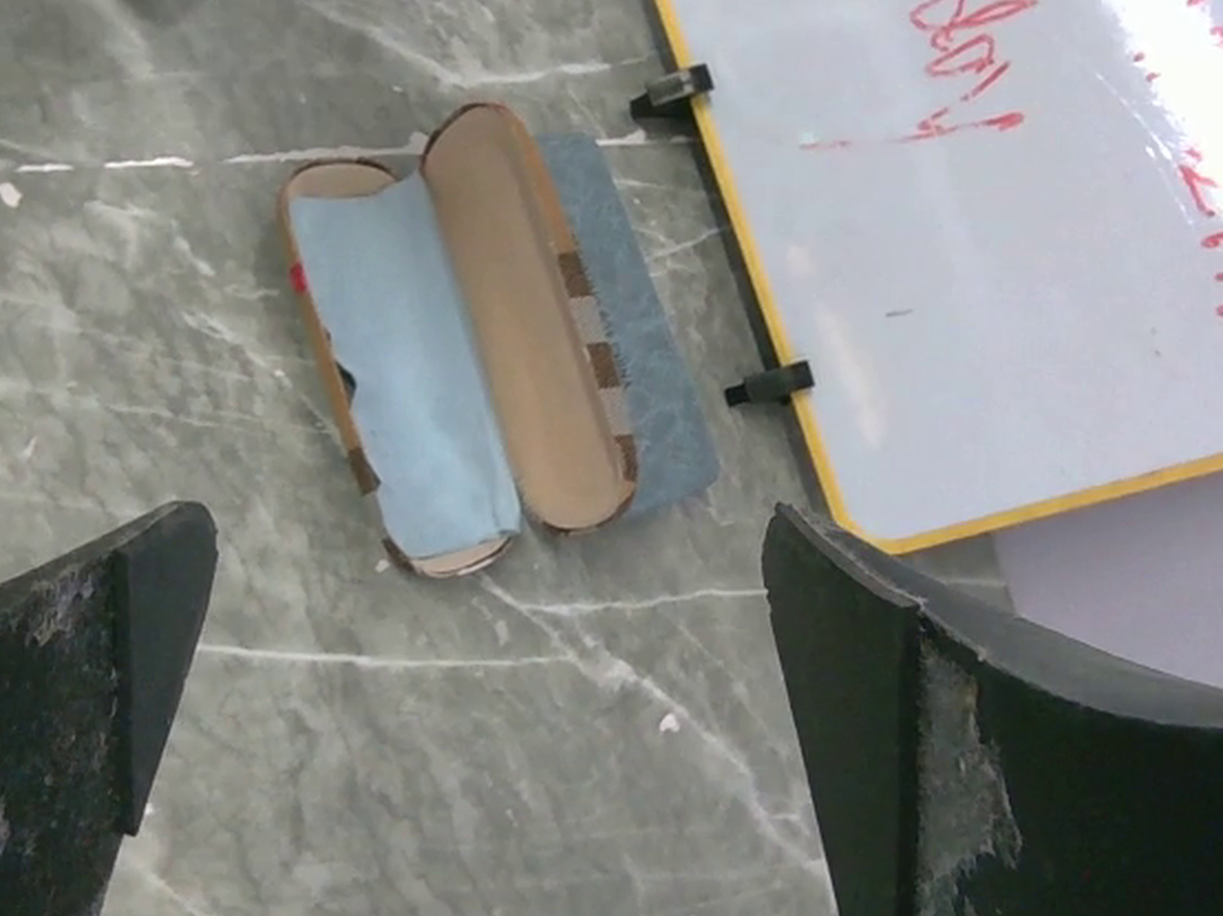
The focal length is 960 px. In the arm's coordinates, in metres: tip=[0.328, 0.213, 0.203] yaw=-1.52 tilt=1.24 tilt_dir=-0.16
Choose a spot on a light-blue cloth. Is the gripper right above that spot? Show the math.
Light-blue cloth: pixel (380, 277)
Going straight down, the gripper lands at: (202, 629)
Error right in the image ≈ 0.048 m
Error up in the image ≈ 0.129 m
Image right, in the arm's axes = (cos(yaw), sin(yaw)) = (cos(-1.52), sin(-1.52)) = (0.051, -0.999)
Image up, in the arm's axes = (-sin(yaw), cos(yaw)) = (0.999, 0.051)
Move = error right · image right + error up · image up = 0.048 · (0.051, -0.999) + 0.129 · (0.999, 0.051) = (0.131, -0.041) m
Goal = tip + move = (0.328, 0.213) + (0.131, -0.041) = (0.459, 0.172) m
Distance to move = √(0.131² + (-0.041)²) = 0.137 m
Lined up (within 0.02 m)? 0.137 ≥ 0.02, so no
